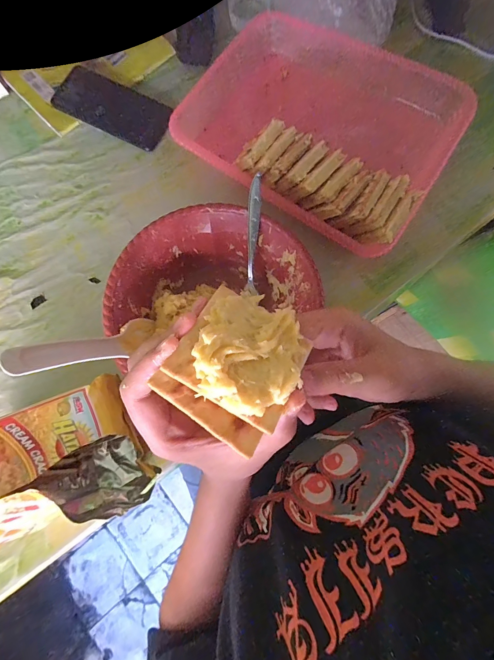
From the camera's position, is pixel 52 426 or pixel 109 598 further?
pixel 109 598

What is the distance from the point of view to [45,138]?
1.415ft

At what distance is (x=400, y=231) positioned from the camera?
0.349 m

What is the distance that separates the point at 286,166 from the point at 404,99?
20.4cm

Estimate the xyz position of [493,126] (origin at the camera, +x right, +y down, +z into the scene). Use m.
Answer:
(0.348, -0.286, 0.433)

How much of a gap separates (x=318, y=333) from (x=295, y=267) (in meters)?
0.153

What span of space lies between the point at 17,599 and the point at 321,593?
130.6cm

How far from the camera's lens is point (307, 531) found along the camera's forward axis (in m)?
0.218

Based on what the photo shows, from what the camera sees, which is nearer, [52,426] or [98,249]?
[52,426]

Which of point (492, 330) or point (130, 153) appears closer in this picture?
point (130, 153)

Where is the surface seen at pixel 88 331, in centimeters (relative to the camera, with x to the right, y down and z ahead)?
(-18.8, 0.2, 36.8)

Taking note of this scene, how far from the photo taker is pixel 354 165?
34.9 cm

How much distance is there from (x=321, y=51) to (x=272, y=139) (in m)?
0.195

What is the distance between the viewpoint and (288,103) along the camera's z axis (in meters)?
0.451

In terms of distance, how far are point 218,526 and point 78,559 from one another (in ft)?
3.569

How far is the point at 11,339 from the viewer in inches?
14.53

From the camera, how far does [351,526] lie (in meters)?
0.208

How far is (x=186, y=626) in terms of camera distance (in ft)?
0.867

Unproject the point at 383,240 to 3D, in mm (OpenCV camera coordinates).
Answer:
(152, -99, 343)

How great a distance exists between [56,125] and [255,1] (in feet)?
1.128

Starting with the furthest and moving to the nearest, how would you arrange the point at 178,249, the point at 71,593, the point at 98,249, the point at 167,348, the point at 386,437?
the point at 71,593, the point at 98,249, the point at 178,249, the point at 386,437, the point at 167,348

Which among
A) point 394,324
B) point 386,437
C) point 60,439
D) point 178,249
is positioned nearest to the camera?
point 386,437

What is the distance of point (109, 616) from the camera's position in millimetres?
979
